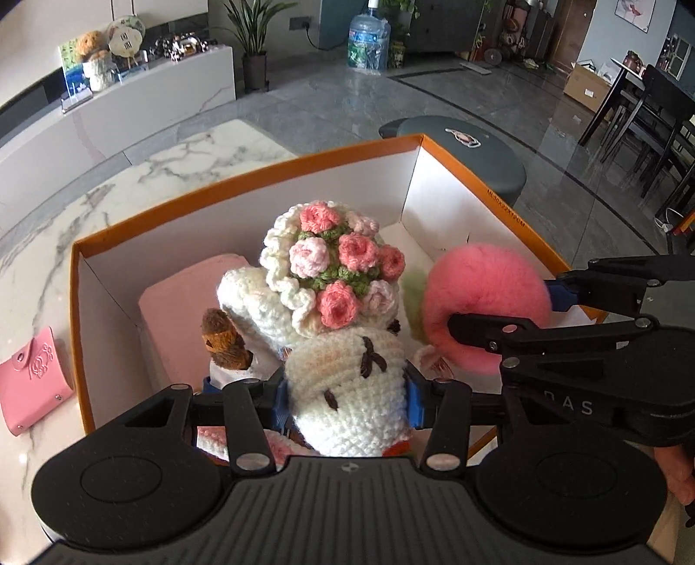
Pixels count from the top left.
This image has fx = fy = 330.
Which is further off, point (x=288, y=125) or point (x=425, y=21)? Point (x=425, y=21).
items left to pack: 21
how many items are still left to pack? there are 21 items left to pack.
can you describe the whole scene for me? a black gripper is holding a white crocheted piece over an open white box with an orange rim, which also has crocheted flowers and a fluffy pink ball in it. the box is on a marble-look table with a small pink pouch beside it. behind it is a room with a grey tiled floor, a plant, a big water bottle and a dark table and chair.
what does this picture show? a black gripper holding a white crocheted piece over an open box of soft, fluffy and knitted things on a marble-look table.
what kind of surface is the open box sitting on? a white marble-look tabletop
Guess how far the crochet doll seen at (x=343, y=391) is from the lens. ~10 cm.
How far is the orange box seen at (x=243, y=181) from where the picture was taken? ~20 cm.
